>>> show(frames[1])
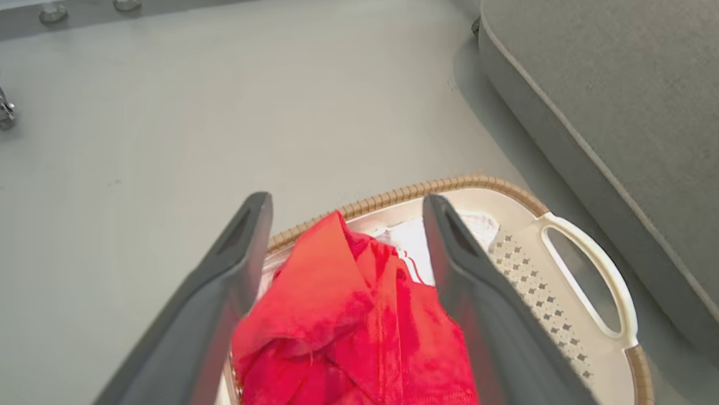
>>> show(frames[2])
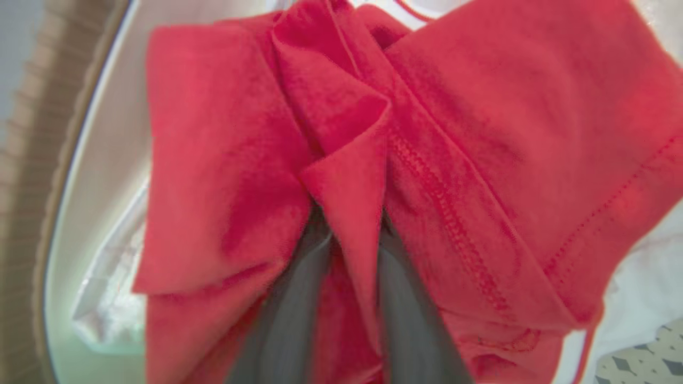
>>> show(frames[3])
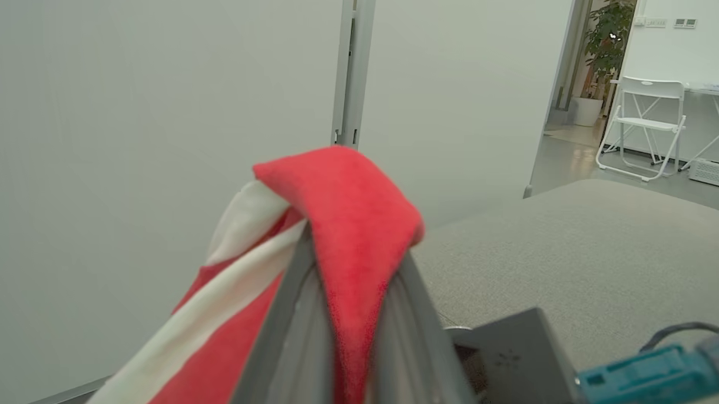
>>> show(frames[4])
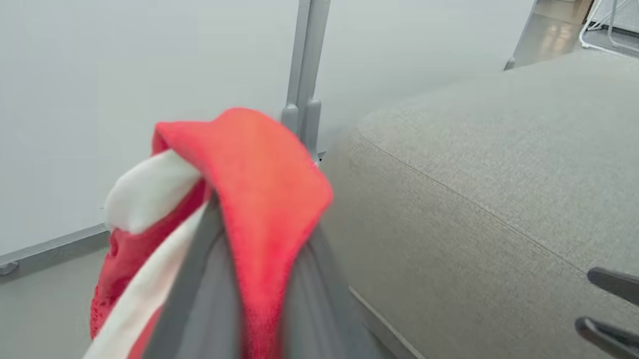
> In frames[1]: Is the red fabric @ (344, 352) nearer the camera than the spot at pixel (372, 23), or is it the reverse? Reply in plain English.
Comparing the red fabric @ (344, 352) and the spot at pixel (372, 23), the smaller distance from the camera belongs to the red fabric @ (344, 352).
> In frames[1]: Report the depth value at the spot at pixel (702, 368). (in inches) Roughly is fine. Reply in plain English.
Looking through the camera, the spot at pixel (702, 368) is about 18 inches away.
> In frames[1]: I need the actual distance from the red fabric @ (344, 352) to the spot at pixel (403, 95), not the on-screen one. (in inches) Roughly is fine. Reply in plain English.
A string stretched from the red fabric @ (344, 352) to the spot at pixel (403, 95) would measure 15 inches.
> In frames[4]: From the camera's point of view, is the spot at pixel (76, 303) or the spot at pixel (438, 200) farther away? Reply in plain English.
Checking the spot at pixel (438, 200) against the spot at pixel (76, 303), the farther from the camera turns out to be the spot at pixel (76, 303).
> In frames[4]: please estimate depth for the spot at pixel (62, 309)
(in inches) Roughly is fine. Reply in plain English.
The spot at pixel (62, 309) appears at a camera distance of 21 inches.
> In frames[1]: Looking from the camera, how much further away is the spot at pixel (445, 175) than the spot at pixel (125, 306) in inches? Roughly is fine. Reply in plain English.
Behind the spot at pixel (125, 306), at a greater camera distance, sits the spot at pixel (445, 175), by 7 inches.
